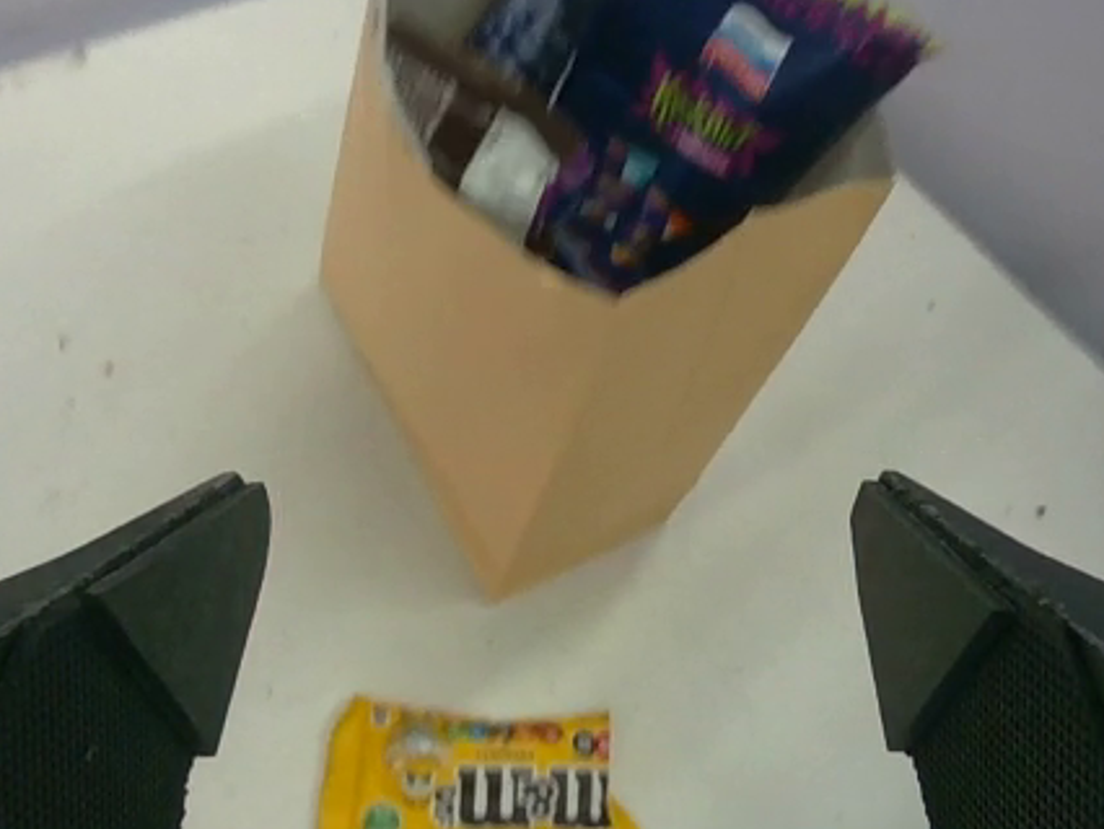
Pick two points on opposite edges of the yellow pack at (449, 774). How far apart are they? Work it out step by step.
Physical span ≈ 12.1 cm
Edge pixels: (324, 777), (606, 772)
Apparent span = √((606 − 324)² + (777 − 772)²) = 282 px
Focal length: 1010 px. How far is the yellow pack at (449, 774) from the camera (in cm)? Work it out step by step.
Distance from the camera = focal length × physical span ÷ apparent span = 1010 × 12.1 ÷ 282 = 43.3 cm
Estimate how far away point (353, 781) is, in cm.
42.6
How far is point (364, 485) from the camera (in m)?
0.509
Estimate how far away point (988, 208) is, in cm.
77.0
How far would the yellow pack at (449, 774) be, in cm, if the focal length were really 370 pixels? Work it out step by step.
Distance from the camera = focal length × physical span ÷ apparent span = 370 × 12.1 ÷ 282 = 15.9 cm
